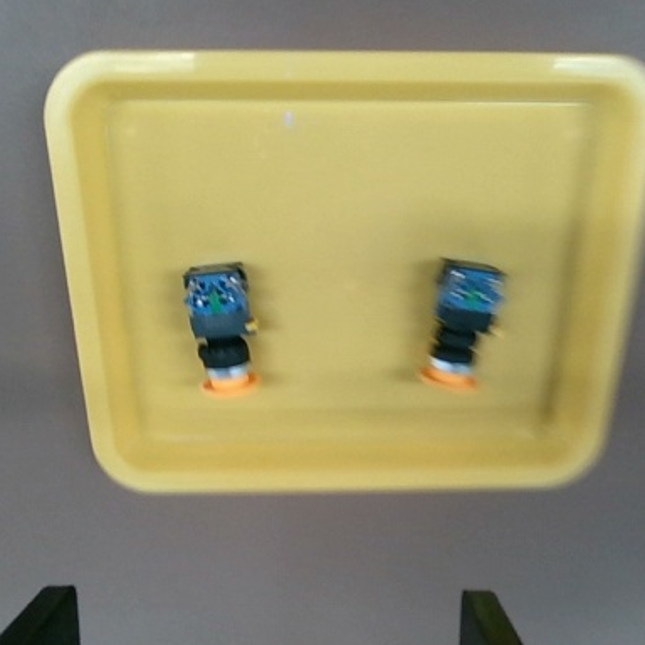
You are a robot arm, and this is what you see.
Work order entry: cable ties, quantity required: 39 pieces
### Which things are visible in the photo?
A yellow tray, two small devices, gripper fingertips

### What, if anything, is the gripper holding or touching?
The gripper is not holding or touching anything.

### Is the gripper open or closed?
Open

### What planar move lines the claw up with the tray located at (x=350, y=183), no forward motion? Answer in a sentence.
To aim the arm at the tray located at (x=350, y=183), jog it 3.1 centimetres to the right and 14.4 centimetres up.

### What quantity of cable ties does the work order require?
39 pieces

